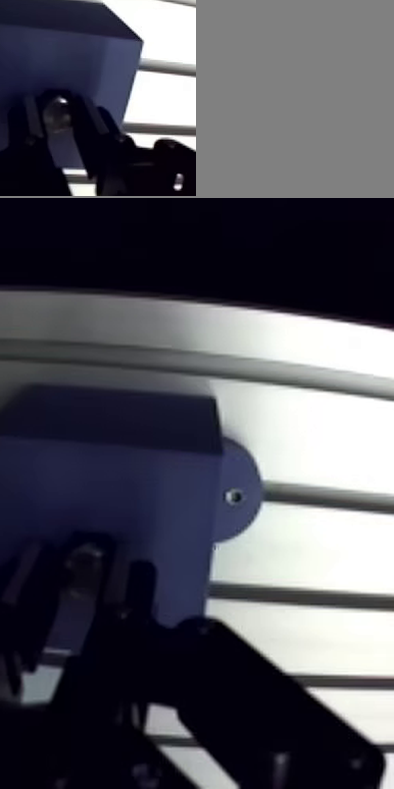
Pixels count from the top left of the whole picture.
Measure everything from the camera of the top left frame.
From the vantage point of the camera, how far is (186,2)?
0.26m

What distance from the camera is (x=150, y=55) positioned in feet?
0.88

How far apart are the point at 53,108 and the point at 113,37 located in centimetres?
4.3

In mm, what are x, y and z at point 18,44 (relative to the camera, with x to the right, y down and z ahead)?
(-34, -23, 168)

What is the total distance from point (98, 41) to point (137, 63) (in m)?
0.02

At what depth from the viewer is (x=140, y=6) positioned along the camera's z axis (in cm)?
24.9

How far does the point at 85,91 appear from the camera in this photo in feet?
0.61

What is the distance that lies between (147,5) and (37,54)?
0.11 meters

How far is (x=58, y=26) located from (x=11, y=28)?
23 mm

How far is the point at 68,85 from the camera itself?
183 millimetres

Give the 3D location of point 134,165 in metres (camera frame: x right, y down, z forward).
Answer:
(0.012, 0.021, 0.121)

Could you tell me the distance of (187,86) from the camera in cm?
28.7

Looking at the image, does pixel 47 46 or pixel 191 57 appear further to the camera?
pixel 191 57

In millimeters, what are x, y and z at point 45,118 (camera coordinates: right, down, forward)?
(-24, 10, 179)

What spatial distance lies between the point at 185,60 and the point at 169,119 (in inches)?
1.89

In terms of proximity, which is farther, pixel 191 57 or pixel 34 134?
pixel 191 57

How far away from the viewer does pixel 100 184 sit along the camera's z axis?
0.489 ft

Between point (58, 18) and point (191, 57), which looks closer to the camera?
point (58, 18)

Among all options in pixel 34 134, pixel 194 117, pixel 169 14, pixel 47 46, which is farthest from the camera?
pixel 194 117

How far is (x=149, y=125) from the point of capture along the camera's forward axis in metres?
0.30

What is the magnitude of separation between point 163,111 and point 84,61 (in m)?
0.13

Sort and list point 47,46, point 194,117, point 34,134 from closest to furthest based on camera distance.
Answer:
point 34,134, point 47,46, point 194,117

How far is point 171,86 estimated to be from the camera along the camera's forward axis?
0.28 metres
